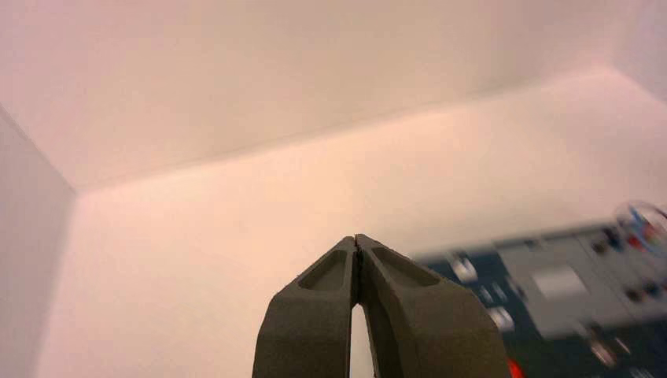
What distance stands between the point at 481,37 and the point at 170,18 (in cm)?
50.1

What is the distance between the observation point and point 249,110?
22.51 inches

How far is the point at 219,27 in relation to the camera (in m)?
0.46

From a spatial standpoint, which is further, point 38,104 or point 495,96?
point 495,96

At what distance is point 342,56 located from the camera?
1.794 ft

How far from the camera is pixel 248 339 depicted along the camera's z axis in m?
0.42

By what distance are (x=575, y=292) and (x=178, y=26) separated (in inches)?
22.46

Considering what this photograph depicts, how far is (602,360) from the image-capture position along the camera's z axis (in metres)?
0.32

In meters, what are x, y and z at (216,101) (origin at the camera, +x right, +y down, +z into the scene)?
(-0.184, -0.142, 0.544)

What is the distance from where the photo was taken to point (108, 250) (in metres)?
0.50

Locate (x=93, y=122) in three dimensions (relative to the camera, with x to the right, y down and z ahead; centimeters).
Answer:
(-36.1, -10.3, 51.0)

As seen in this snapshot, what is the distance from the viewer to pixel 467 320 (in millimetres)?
72

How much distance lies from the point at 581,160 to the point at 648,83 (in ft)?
0.96

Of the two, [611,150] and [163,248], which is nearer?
[163,248]

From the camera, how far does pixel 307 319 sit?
0.242 ft

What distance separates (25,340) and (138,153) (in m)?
0.29

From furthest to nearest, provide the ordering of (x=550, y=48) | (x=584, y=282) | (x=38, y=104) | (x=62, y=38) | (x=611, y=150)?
1. (x=550, y=48)
2. (x=611, y=150)
3. (x=38, y=104)
4. (x=62, y=38)
5. (x=584, y=282)

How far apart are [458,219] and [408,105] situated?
26.0 cm

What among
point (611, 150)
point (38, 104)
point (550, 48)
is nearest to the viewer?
point (38, 104)

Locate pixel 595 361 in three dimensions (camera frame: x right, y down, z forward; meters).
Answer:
(0.245, 0.160, 0.315)

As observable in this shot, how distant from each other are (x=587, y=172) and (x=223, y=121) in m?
0.61

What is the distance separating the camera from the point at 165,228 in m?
0.52

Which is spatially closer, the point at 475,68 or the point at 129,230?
the point at 129,230
